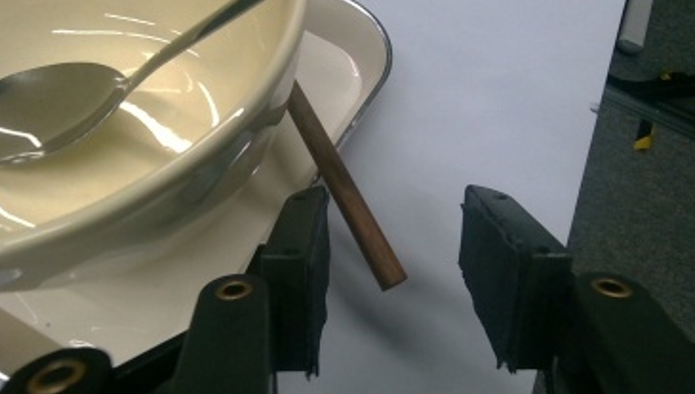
Q: Which of the point at <218, 44> and the point at <642, 195> is the camera farther from?
A: the point at <642, 195>
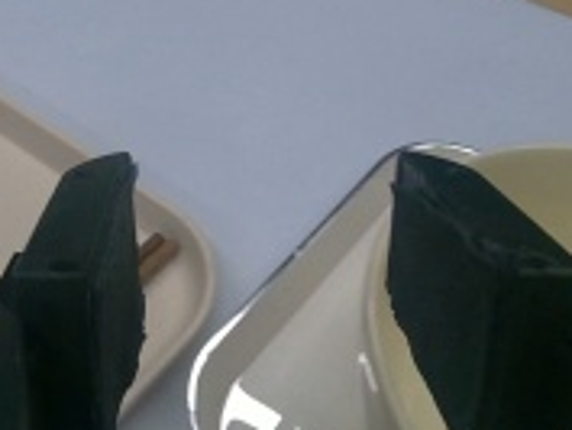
Q: Which of the point at <328, 88> and the point at <450, 302> is the camera farther from?
A: the point at <328, 88>
